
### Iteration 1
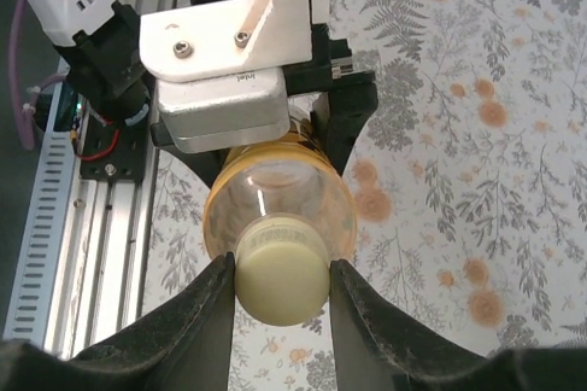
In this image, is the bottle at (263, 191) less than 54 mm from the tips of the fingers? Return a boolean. true

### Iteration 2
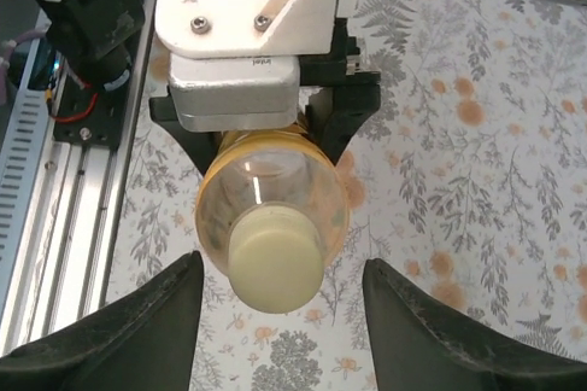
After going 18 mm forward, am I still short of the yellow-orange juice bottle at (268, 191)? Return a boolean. true
